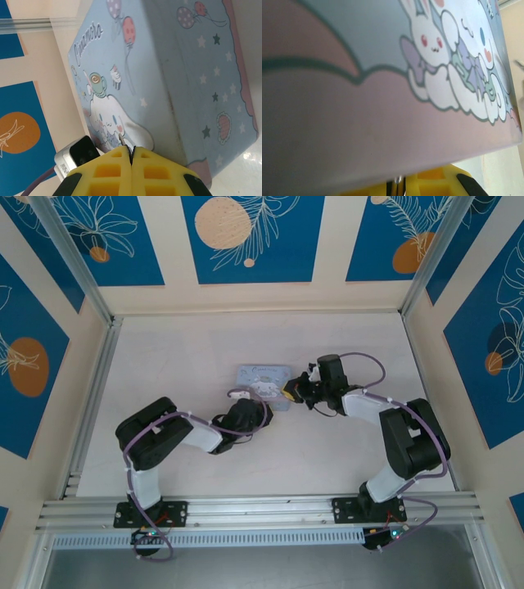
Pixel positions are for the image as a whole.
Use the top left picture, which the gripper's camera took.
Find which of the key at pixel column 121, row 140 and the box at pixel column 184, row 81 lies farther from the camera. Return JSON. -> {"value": "key"}
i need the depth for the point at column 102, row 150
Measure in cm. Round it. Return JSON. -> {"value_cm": 18}
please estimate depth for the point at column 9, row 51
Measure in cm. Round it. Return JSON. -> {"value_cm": 64}
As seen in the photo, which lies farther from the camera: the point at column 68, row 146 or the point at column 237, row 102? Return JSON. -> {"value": "point at column 68, row 146"}
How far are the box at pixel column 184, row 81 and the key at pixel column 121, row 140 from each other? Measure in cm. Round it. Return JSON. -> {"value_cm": 7}
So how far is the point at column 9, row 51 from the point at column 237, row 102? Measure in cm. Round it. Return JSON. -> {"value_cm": 80}
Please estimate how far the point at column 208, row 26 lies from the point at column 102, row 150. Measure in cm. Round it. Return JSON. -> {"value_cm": 16}
